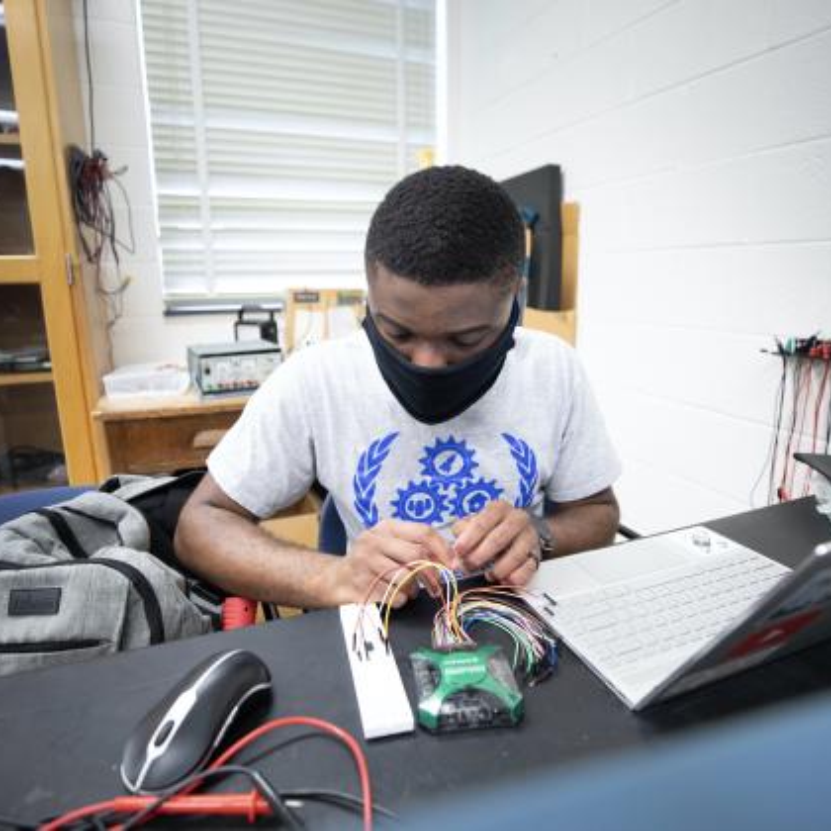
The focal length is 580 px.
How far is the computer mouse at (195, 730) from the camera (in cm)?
46.0
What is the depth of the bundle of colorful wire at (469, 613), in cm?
63.7
